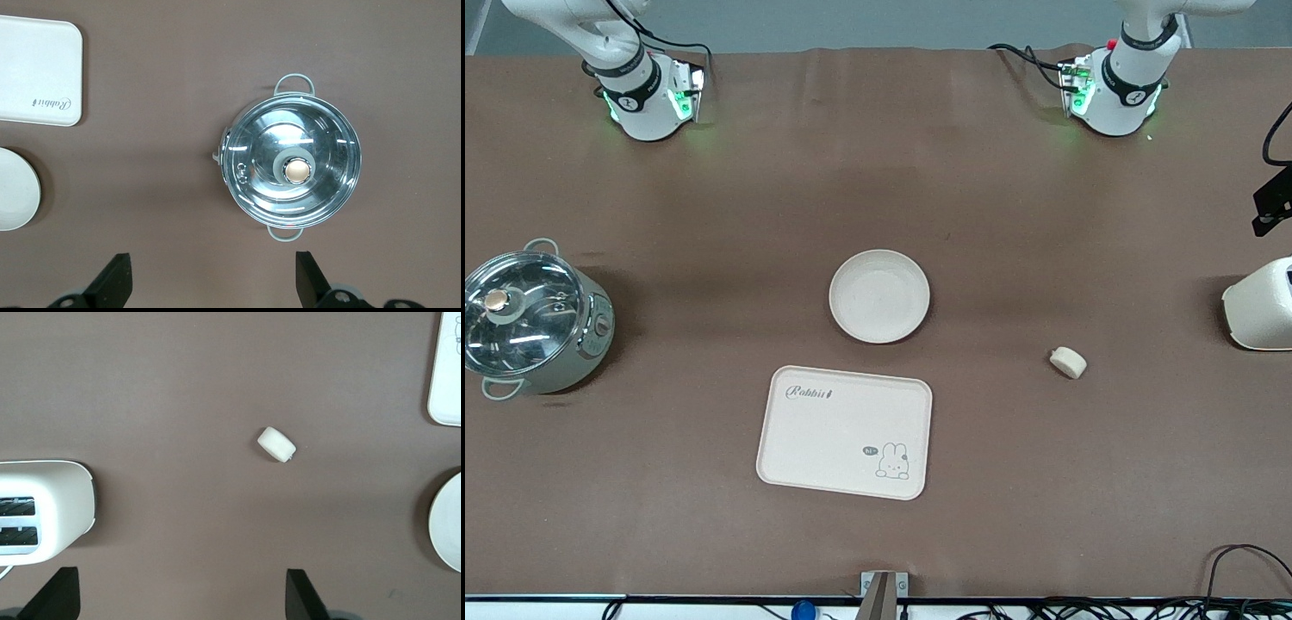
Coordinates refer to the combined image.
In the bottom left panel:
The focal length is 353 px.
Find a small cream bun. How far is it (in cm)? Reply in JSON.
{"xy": [278, 443], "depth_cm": 57.8}
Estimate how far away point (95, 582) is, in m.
0.635
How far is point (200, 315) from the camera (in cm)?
59.4
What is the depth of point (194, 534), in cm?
62.6
